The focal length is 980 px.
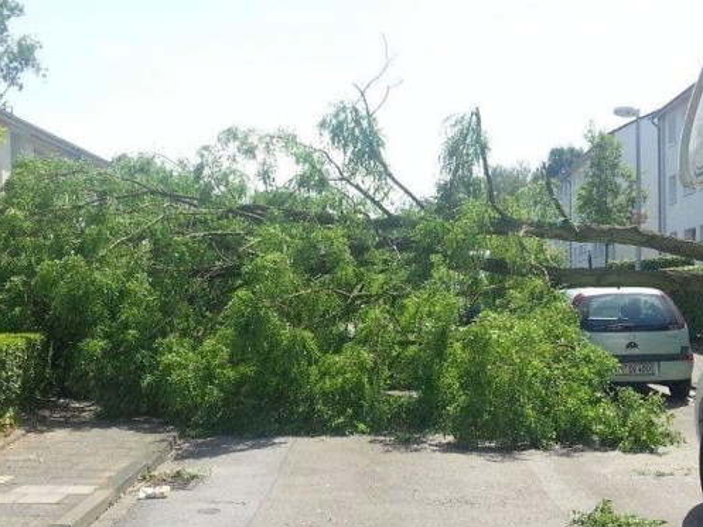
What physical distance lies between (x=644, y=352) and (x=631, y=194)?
23.8 meters

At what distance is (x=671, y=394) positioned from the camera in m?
14.2

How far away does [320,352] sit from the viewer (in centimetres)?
1190

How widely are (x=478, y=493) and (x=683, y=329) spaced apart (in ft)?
21.6

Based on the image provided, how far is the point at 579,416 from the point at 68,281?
632 centimetres

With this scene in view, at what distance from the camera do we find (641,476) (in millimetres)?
8979

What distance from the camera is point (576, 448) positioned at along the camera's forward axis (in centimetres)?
1063

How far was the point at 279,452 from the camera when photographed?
10.3 meters

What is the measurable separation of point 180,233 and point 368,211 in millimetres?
2733

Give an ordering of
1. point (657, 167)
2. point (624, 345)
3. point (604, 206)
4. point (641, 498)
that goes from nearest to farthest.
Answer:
point (641, 498) < point (624, 345) < point (604, 206) < point (657, 167)

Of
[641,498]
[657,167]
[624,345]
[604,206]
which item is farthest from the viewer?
[657,167]

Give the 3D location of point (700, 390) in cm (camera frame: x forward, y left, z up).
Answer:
(704, -252, -92)

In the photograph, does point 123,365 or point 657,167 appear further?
point 657,167

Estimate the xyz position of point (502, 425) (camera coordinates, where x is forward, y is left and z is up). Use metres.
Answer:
(10.60, -1.65, -1.78)

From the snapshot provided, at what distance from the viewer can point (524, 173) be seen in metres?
70.2

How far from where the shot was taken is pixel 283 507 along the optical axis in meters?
7.72

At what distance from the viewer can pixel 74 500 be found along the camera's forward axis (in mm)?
7562

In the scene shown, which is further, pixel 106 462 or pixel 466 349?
pixel 466 349

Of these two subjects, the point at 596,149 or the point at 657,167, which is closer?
the point at 596,149

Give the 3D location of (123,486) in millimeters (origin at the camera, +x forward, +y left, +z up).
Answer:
(8417, 1996, -1957)

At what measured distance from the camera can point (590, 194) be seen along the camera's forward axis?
3459 cm

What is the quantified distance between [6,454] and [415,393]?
4720mm

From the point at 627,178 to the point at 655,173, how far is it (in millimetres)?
9739
